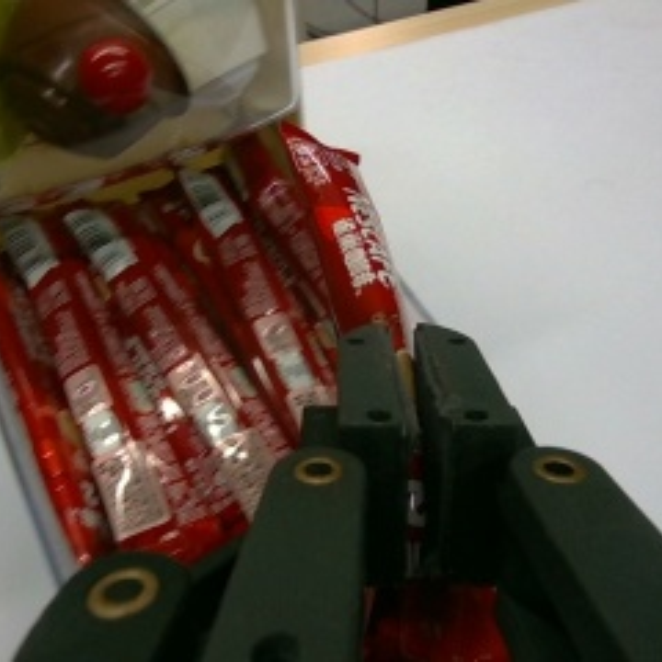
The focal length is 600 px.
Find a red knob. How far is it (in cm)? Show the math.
Position in the image: (114, 73)
Opposite edges: (83, 91), (147, 59)
Apparent span = √((147 - 83)² + (91 - 59)²) = 72 px
True span ≈ 1.7 cm
Distance from the camera = focal length × true span / apparent span = 600 × 1.7 / 72 = 14.2 cm
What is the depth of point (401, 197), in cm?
34.1
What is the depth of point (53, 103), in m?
0.16
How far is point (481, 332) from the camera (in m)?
0.27
